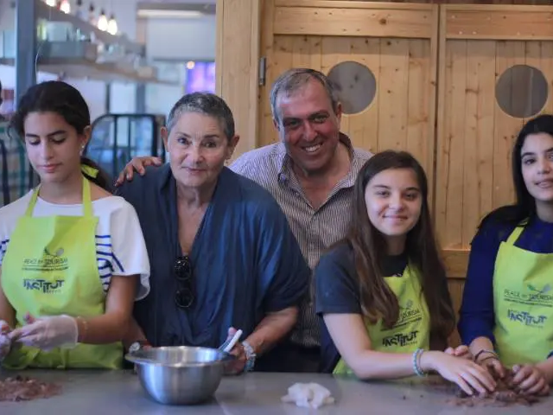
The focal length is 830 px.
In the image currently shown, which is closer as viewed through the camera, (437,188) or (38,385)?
(38,385)

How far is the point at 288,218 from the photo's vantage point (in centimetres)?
251

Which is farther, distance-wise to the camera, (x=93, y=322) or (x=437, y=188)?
(x=437, y=188)

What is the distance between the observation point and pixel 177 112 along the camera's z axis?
210cm

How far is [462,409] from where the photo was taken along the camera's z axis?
1710 mm

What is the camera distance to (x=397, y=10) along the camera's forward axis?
3783 millimetres

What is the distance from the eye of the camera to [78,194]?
2032 mm

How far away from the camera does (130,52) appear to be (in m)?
3.91

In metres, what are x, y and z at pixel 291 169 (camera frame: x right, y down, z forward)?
(0.05, -0.12, 2.60)

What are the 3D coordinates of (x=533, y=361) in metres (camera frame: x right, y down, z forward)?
(0.64, 0.39, 2.09)

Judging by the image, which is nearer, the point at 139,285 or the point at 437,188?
the point at 139,285

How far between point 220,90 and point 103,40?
2.28 ft

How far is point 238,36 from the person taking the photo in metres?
3.64

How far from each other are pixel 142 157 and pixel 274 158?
18.0 inches

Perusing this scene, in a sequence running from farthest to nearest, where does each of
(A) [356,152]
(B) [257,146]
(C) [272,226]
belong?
1. (B) [257,146]
2. (A) [356,152]
3. (C) [272,226]

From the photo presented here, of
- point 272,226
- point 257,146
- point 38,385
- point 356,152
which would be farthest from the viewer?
point 257,146

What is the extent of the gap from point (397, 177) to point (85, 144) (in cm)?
78

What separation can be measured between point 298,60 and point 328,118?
1.31m

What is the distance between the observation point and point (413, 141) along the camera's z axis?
3.86 meters

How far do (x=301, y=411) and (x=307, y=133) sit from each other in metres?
1.05

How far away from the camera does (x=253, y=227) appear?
2.17 metres

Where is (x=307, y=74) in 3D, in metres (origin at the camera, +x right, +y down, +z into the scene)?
(0.09, -0.41, 2.57)

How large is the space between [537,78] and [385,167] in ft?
6.77
